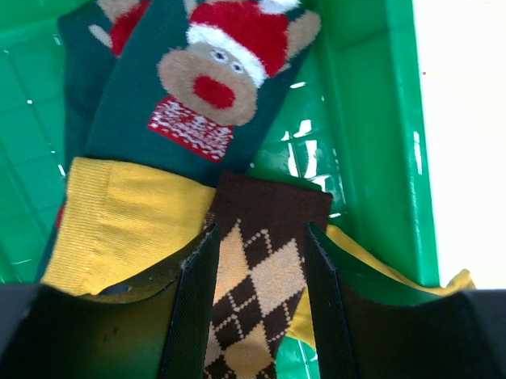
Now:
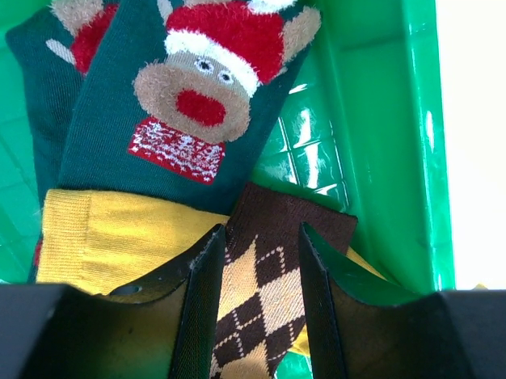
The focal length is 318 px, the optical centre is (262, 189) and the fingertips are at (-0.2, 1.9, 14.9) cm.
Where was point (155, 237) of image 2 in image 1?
[165, 207]
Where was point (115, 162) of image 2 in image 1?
[136, 136]
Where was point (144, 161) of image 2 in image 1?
[161, 137]
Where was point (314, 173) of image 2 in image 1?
[313, 161]
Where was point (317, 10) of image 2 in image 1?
[317, 15]
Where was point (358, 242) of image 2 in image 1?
[351, 228]
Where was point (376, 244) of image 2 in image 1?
[368, 229]
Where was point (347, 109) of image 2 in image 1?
[343, 104]
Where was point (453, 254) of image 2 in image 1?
[435, 236]
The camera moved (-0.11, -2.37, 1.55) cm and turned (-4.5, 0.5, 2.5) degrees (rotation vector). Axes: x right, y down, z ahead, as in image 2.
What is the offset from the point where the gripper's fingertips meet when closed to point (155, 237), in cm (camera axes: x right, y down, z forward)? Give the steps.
Match in image 1: (165, 207)
Lens distortion: small
Corrected for the turn = (165, 207) rotated by (4.5, -0.5, -2.5) degrees = (162, 186)
Disparity in y = 186 - 237 = -51 px
Pixels from centre = 186 - 189 = -3 px
Depth = (focal length * move down - pixels from centre * move ahead) / disparity = (318 * (-2.37) - (-3) * 1.55) / (-51) = (-753.66 - (-4.65)) / (-51) = -749.01 / (-51) = 14.7 cm
Right of the camera = (x - centre x) * depth / focal length = (155 - 262) * 14.7 / 318 = -4.9 cm
Down from the camera = (y - centre y) * depth / focal length = (237 - 189) * 14.7 / 318 = 2.2 cm
From the fingertips = (right, down, depth) - fingertips = (-4.9, 2.2, 14.7) - (-0.2, 1.9, 14.9) = (-4.7, 0.3, -0.2) cm
Would closing now pinch that exact spot? maybe
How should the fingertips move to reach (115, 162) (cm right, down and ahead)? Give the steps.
Match in image 1: (136, 136)
Lens distortion: small
Corrected for the turn = (136, 136) rotated by (4.5, -0.5, -2.5) degrees = (128, 115)
Disparity in y = 115 - 162 = -47 px
Pixels from centre = 115 - 189 = -74 px
Depth = (focal length * move down - pixels from centre * move ahead) / disparity = (318 * (-2.37) - (-74) * 1.55) / (-47) = (-753.66 - (-114.7)) / (-47) = -638.96 / (-47) = 13.6 cm
Right of the camera = (x - centre x) * depth / focal length = (115 - 262) * 13.6 / 318 = -6.3 cm
Down from the camera = (y - centre y) * depth / focal length = (162 - 189) * 13.6 / 318 = -1.2 cm
From the fingertips = (right, down, depth) - fingertips = (-6.3, -1.2, 13.6) - (-0.2, 1.9, 14.9) = (-6.1, -3.1, -1.3) cm
Would closing now pinch that exact spot? no
